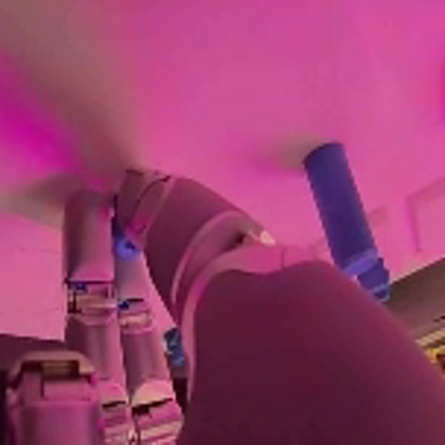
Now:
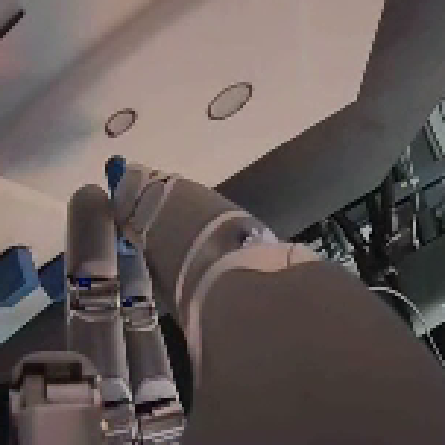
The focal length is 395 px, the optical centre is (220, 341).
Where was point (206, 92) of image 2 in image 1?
out of view
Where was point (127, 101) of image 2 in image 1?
out of view
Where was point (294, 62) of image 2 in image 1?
out of view
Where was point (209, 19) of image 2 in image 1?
out of view
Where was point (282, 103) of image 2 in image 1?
out of view
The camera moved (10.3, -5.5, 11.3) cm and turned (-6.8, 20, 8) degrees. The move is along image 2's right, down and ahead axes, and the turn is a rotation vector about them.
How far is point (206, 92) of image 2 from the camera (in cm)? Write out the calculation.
In image 1: out of view, so can't triangulate
Depth by eye ≈ 14.3 cm
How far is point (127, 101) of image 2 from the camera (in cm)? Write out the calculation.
In image 1: out of view, so can't triangulate
Depth by eye ≈ 12.3 cm
